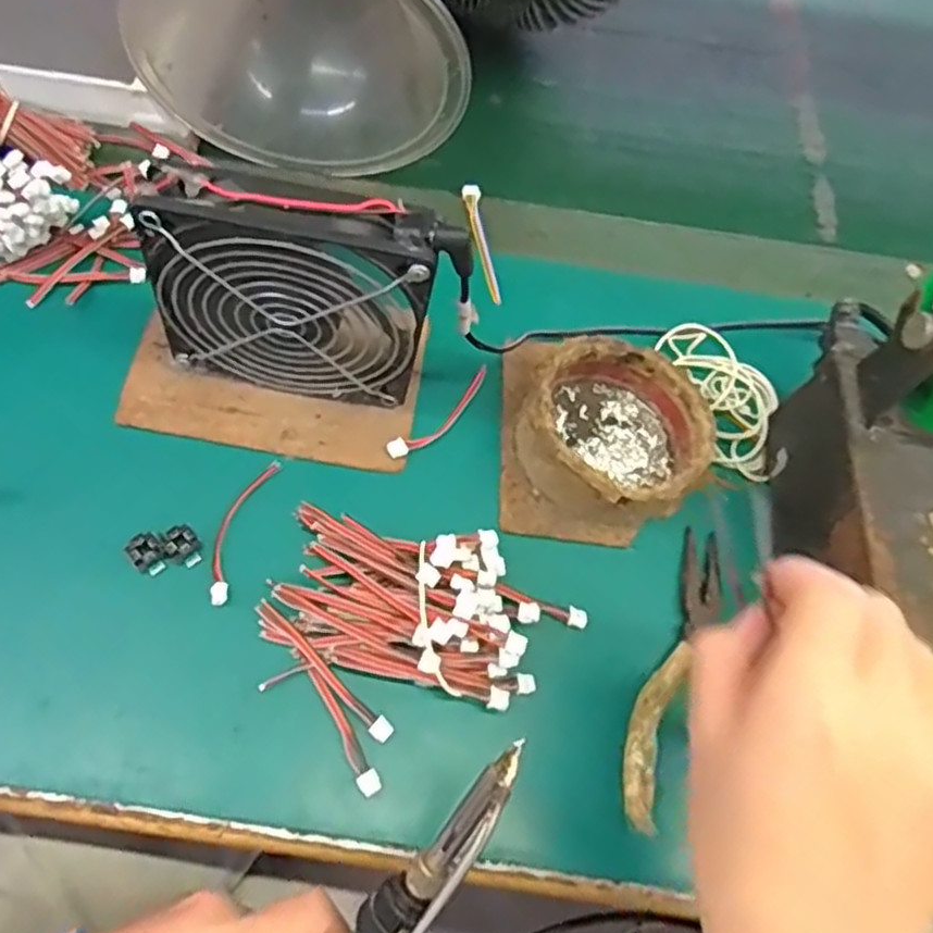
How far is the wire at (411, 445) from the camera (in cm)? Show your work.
Edges: (386, 452), (486, 371)
Actual size ≈ 6.5 cm
Size in the image = sqrt((486 - 386)^2 + (452 - 371)^2) = 129 px
Focal length ≈ 760 px
Depth = focal length * actual size / size in the image = 760 * 6.5 / 129 = 38.3 cm
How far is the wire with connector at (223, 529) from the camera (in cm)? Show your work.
Edges: (272, 461), (215, 607)
Actual size ≈ 7.2 cm
Size in the image = sqrt((272 - 215)^2 + (607 - 461)^2) = 157 px
Depth = focal length * actual size / size in the image = 760 * 7.2 / 157 = 34.9 cm
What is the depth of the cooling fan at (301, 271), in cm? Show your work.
Edges: (132, 226), (469, 299)
Actual size ≈ 15.4 cm
Size in the image = sqrt((469 - 132)^2 + (299 - 226)^2) = 345 px
Depth = focal length * actual size / size in the image = 760 * 15.4 / 345 = 33.9 cm
